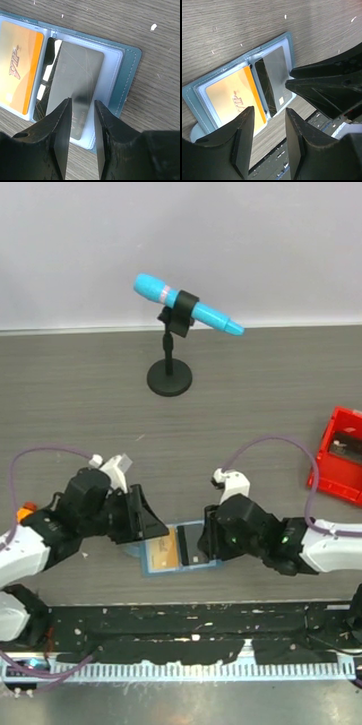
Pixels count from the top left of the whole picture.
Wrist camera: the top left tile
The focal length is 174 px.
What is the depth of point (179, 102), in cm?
13.3
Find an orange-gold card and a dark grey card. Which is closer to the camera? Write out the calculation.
Orange-gold card: at (16, 71), depth ~ 17.8 cm
Dark grey card: at (78, 71), depth ~ 15.1 cm
Compare the depths: 15.1 < 17.8
Closer: dark grey card
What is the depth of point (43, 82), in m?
0.17
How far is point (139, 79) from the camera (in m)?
0.14
